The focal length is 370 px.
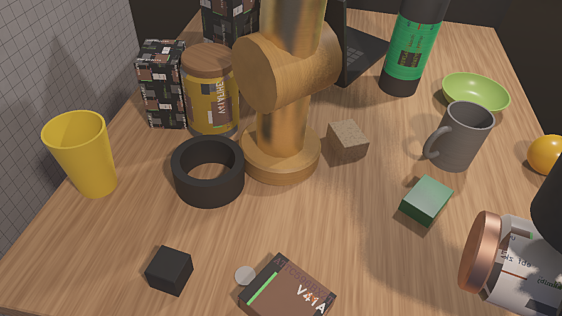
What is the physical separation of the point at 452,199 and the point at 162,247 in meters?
0.413

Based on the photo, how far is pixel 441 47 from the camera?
88.3cm

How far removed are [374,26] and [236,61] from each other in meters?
0.590

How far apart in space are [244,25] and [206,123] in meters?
0.186

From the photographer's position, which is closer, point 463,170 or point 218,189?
point 218,189

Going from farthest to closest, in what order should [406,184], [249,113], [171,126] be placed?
[249,113]
[171,126]
[406,184]

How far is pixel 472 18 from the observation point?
3.171 feet

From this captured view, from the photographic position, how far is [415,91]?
2.430 ft

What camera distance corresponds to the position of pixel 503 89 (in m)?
0.711

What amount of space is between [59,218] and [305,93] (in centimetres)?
36.0

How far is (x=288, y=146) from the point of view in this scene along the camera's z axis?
1.744ft

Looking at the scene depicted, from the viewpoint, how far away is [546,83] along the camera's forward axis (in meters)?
2.147

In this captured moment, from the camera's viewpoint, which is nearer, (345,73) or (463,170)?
(463,170)

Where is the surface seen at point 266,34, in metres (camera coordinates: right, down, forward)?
(-0.017, -0.139, 0.420)

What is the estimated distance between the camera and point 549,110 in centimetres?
195.9

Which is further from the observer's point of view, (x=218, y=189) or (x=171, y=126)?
(x=171, y=126)

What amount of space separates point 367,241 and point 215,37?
0.417m

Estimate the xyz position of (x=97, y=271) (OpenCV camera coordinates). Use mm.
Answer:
(-219, 135, 446)

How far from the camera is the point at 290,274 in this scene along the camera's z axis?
425mm

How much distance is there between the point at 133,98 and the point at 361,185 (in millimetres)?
434

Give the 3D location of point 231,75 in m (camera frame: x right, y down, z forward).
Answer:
(-0.072, -0.119, 0.541)

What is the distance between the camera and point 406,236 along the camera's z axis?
1.658 ft

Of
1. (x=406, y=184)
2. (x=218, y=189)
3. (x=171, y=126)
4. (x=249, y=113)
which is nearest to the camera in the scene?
(x=218, y=189)
